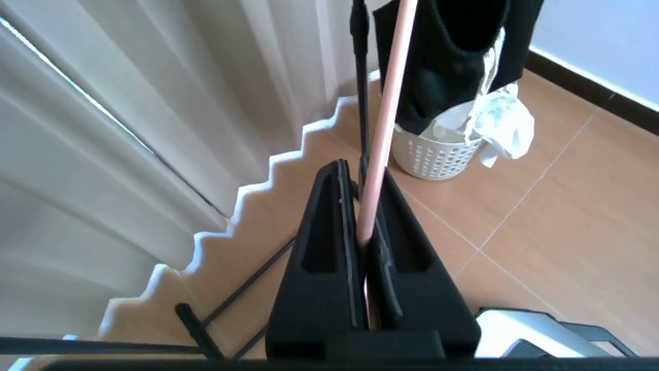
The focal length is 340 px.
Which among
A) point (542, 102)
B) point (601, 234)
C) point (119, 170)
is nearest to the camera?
point (119, 170)

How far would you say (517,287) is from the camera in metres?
1.105

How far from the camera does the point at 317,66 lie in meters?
1.267

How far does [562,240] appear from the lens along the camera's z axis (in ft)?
3.789

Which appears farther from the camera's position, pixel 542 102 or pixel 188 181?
pixel 542 102

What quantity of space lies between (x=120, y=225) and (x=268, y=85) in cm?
65.8

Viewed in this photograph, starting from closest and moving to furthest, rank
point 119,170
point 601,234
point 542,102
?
point 119,170
point 601,234
point 542,102

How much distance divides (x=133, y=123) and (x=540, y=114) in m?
1.520

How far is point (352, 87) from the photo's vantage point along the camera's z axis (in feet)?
4.929

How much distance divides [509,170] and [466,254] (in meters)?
0.396

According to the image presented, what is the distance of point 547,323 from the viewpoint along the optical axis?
82.4cm

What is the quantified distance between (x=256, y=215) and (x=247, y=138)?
32.2 centimetres

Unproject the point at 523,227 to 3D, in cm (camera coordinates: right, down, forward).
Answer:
(71.6, 15.0, 119.7)

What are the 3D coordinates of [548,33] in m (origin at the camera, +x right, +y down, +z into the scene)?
(0.929, -0.632, 1.376)

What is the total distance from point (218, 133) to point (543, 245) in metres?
1.190

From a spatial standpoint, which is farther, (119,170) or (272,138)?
(272,138)

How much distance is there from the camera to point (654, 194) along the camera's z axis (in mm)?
1178

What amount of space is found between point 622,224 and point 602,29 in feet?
2.329

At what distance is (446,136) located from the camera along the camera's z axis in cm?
116.4

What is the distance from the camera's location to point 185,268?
1317 mm

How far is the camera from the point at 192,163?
1.125m

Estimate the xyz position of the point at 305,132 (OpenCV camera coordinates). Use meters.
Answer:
(-0.091, -0.244, 1.537)

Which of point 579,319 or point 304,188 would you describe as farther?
point 304,188
